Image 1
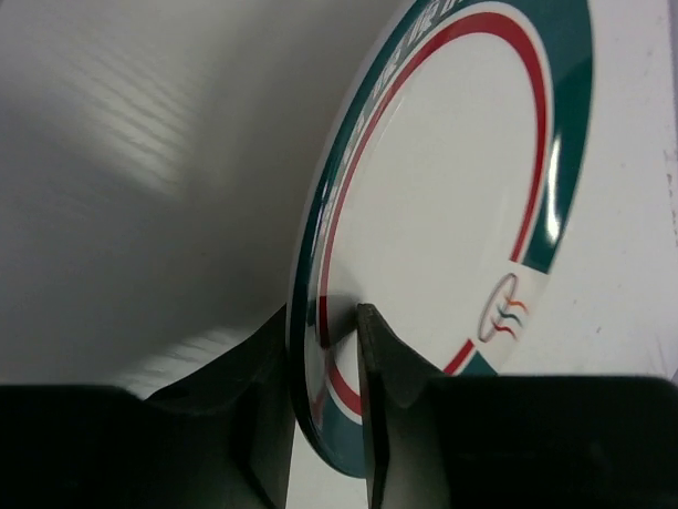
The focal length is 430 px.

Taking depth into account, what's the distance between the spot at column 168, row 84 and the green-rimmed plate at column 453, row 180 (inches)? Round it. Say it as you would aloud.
Four inches.
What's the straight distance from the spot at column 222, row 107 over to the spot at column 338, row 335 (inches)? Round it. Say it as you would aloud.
Three inches.
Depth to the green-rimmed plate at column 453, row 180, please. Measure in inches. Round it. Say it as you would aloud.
Seven inches.
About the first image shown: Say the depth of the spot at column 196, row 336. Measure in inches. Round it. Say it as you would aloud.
Five inches.
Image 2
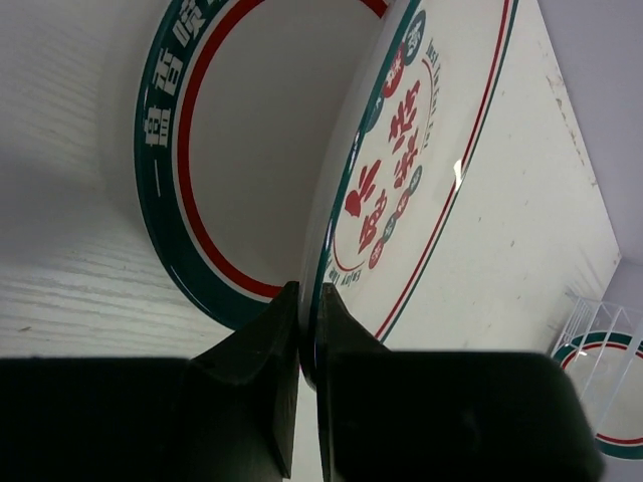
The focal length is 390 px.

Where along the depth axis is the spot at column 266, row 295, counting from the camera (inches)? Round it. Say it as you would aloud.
Eight inches.
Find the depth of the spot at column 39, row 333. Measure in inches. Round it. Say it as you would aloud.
Six inches.
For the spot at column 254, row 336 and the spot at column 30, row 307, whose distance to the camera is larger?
The spot at column 30, row 307.
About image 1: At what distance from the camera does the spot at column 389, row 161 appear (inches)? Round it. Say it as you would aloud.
Six inches.
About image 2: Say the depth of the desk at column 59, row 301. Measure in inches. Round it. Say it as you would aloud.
Six inches.
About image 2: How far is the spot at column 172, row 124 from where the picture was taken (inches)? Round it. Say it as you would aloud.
Six inches.
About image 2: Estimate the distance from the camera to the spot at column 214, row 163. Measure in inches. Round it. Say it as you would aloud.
Six inches.
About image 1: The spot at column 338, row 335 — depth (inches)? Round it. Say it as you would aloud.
Six inches.
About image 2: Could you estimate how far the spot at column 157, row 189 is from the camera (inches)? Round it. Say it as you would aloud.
Six inches.
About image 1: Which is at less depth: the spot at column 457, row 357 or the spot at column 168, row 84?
The spot at column 168, row 84.
